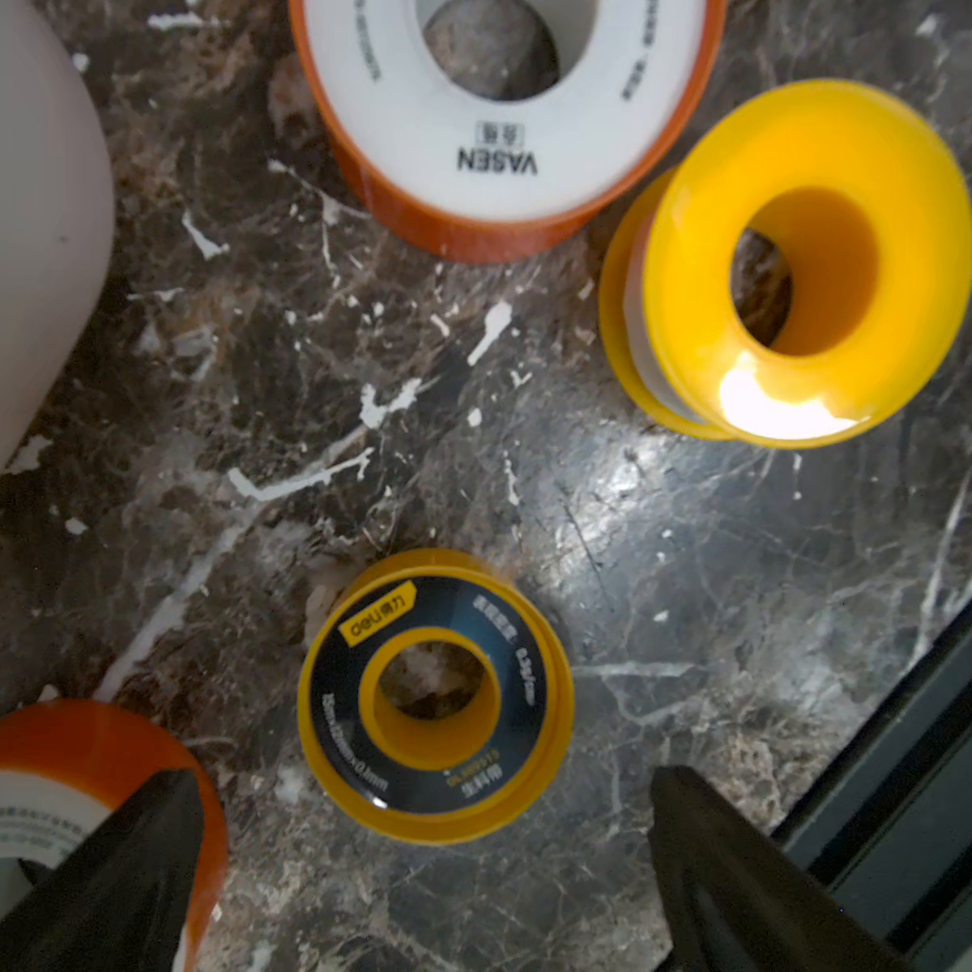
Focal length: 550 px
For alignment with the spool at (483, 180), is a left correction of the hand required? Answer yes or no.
no

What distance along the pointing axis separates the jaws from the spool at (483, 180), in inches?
approx. 1.7 inches

